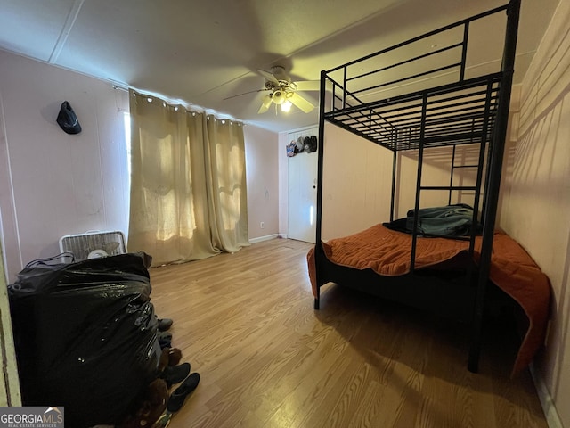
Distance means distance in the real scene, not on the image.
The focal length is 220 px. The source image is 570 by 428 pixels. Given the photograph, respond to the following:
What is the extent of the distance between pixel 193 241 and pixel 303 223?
2.03 m

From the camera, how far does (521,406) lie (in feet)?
3.40

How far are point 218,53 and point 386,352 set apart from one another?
8.35ft

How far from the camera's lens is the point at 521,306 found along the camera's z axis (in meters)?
1.10

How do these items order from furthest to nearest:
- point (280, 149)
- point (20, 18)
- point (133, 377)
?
point (280, 149) > point (20, 18) > point (133, 377)

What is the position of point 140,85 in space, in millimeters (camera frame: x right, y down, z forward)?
(-1604, -1427, 2477)

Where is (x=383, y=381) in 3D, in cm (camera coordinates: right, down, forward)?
(52, 88, 118)

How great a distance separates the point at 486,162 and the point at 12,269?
4.67m

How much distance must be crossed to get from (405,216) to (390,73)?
1790 millimetres

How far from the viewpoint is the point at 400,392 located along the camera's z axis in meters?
1.12

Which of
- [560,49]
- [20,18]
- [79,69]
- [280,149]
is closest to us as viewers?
[560,49]

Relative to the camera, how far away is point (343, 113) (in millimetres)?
1596

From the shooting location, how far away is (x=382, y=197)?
326 centimetres

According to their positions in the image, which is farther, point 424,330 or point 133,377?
point 424,330

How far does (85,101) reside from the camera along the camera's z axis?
92.5 inches

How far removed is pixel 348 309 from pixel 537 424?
3.52 feet

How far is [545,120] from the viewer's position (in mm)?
1442

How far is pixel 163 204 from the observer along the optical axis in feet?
9.62

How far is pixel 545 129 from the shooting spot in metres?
1.42

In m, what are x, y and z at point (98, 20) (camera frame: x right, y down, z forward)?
(-1.29, -1.33, 1.54)

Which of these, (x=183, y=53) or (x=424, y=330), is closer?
(x=424, y=330)

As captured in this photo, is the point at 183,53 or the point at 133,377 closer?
the point at 133,377

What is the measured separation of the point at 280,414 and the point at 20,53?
340cm
